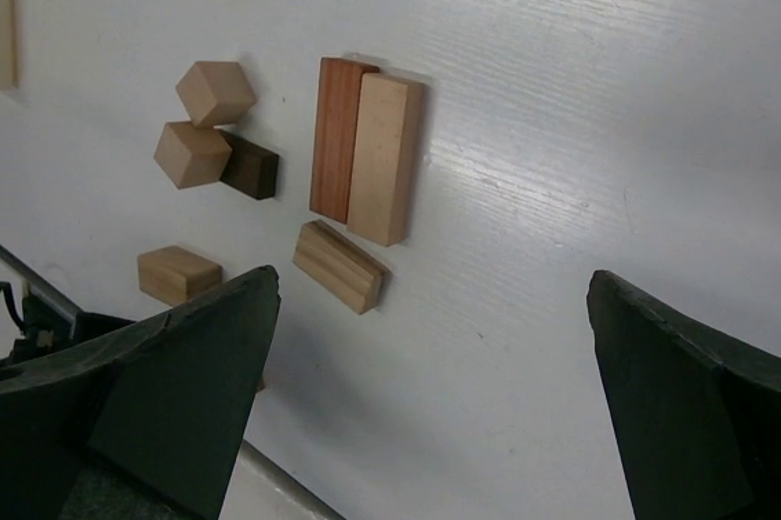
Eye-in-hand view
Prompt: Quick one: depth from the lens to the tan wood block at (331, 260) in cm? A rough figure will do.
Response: 32 cm

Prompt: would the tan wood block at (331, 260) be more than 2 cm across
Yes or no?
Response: yes

